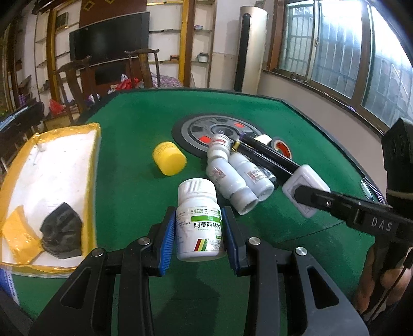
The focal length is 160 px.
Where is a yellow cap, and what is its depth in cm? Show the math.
Pixel: (168, 161)
Edges: (159, 143), (178, 172)
Apparent size = sqrt((178 - 159)^2 + (172 - 143)^2) = 35 px
Actual size: about 5.1 cm
Depth = focal length * actual size / apparent size = 160 * 5.1 / 35 = 23.3 cm
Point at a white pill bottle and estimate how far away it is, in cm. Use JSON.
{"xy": [197, 219], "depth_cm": 9.7}
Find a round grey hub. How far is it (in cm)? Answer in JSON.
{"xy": [206, 131], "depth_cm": 34.2}
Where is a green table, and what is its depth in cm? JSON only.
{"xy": [134, 144], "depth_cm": 29.1}
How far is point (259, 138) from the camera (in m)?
0.289
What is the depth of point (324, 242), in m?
0.153
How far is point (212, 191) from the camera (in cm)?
11.8
